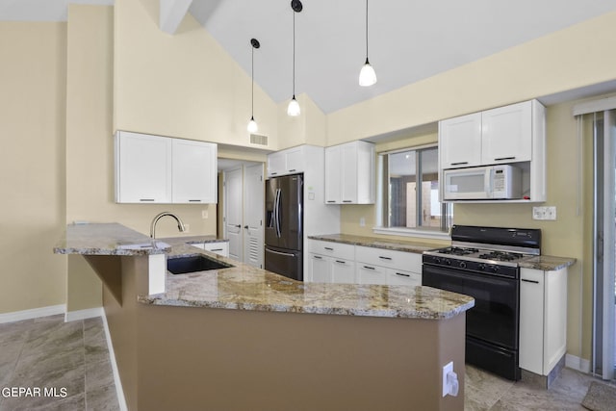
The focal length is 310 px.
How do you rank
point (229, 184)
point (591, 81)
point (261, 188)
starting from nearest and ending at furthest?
point (591, 81), point (261, 188), point (229, 184)

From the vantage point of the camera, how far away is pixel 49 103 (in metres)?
3.75

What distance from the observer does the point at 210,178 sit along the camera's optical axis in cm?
415

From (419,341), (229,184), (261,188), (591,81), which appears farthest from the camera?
(229,184)

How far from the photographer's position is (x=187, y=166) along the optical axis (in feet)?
13.0

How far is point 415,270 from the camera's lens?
3109 mm

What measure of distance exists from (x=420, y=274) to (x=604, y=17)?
2.41 metres

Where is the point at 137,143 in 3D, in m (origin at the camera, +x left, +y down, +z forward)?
(1.97, -0.71, 3.62)

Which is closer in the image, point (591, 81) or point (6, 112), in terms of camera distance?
point (591, 81)

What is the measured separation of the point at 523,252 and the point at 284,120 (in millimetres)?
3382

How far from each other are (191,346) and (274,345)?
40cm

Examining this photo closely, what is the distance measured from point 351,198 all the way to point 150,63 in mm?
2952

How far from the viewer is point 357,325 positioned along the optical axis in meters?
1.26

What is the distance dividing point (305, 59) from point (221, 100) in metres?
1.28

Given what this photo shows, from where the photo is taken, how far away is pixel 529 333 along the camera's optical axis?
2.36 meters

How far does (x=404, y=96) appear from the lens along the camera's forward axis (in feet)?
11.6

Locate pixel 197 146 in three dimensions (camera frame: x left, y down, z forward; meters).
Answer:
(1.43, -0.76, 4.07)

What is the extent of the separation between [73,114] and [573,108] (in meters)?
5.04

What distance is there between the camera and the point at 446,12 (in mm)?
2664

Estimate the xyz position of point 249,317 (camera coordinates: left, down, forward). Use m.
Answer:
(0.25, 0.48, 1.36)

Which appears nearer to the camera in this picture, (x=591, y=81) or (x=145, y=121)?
(x=591, y=81)

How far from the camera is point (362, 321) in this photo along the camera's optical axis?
49.4 inches

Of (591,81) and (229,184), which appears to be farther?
(229,184)
